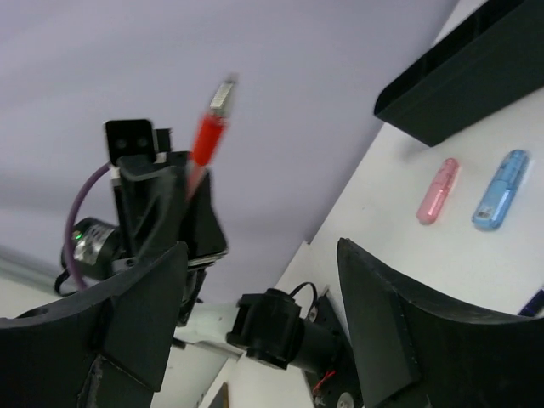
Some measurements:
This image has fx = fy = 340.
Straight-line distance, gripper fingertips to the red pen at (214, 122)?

58 mm.

